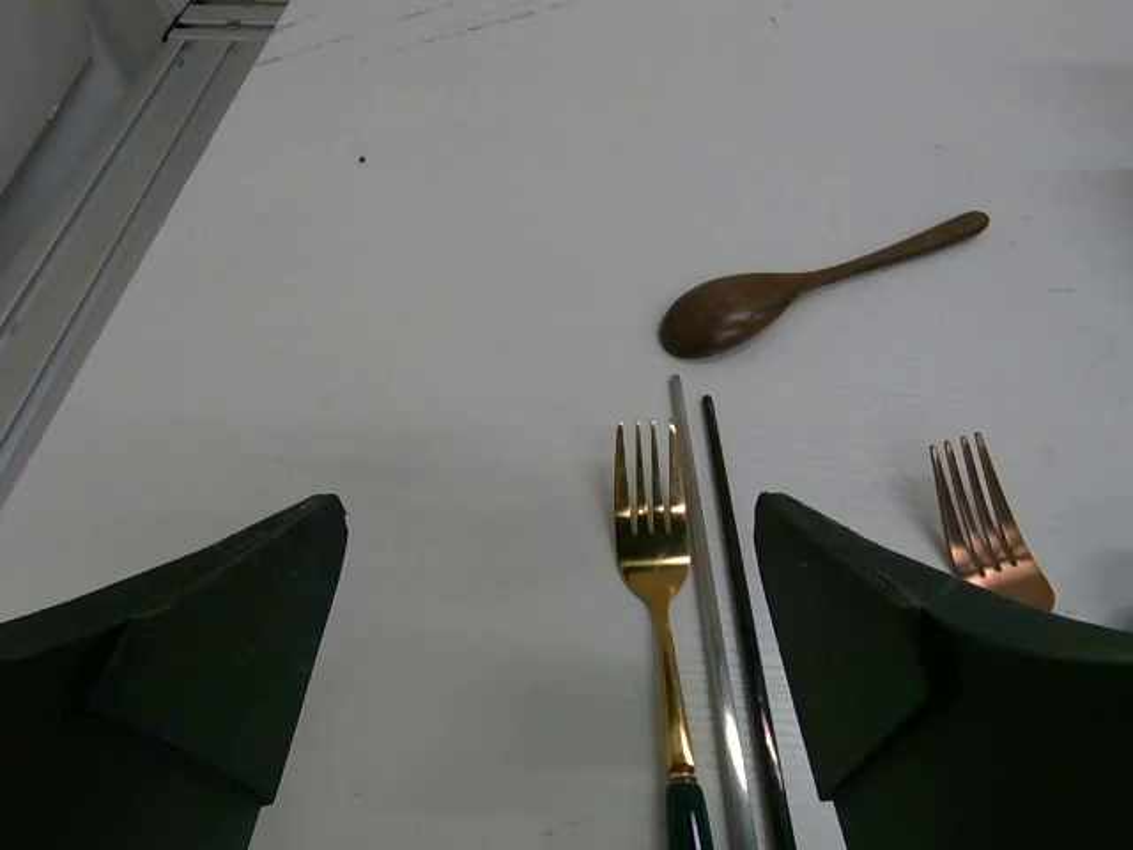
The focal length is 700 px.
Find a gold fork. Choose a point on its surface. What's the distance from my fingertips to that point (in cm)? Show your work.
Where the fingertips would meet: at (544, 510), depth ~ 14.9 cm
Gold fork: at (988, 553), depth ~ 22.3 cm
Forward = object depth - fingertip depth = 22.3 - 14.9 = 7.4 cm
Right of the fingertips ~ 14.1 cm
Down from the fingertips ~ 2.2 cm
Distance = sqrt(forward**2 + right**2 + down**2) = sqrt(7.4**2 + 14.1**2 + 2.2**2) = 16.1 cm
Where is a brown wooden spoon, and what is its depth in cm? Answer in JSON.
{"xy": [721, 310], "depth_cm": 27.1}
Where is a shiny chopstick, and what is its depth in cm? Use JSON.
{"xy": [772, 788], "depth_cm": 19.0}
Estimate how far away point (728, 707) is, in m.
0.203
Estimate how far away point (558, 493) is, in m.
0.241
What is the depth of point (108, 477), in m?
0.246
